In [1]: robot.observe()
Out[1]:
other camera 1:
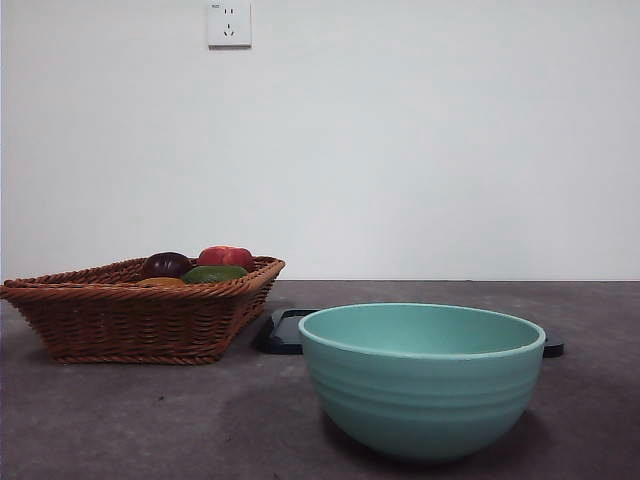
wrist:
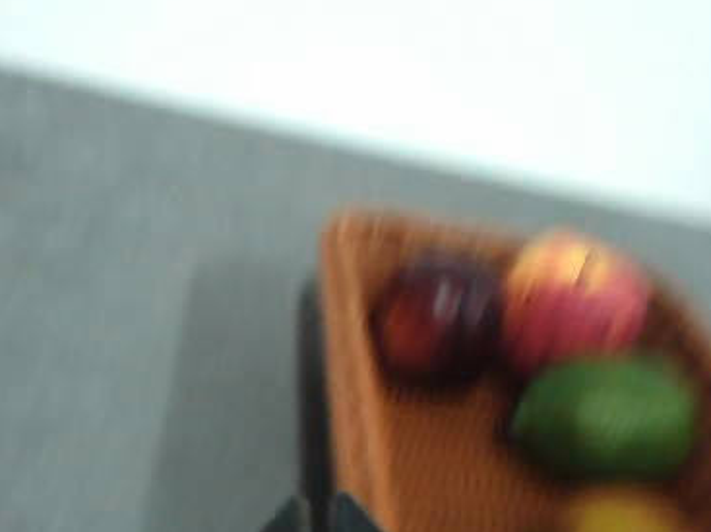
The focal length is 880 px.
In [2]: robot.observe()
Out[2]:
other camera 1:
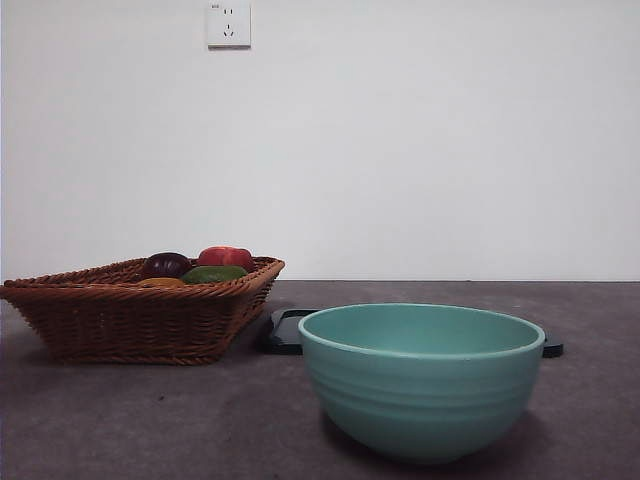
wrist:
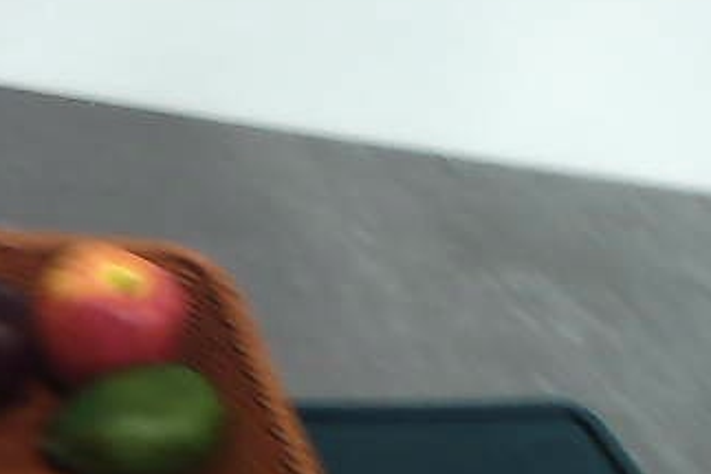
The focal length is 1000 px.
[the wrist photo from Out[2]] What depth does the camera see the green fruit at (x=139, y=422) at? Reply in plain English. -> That's 441 mm.
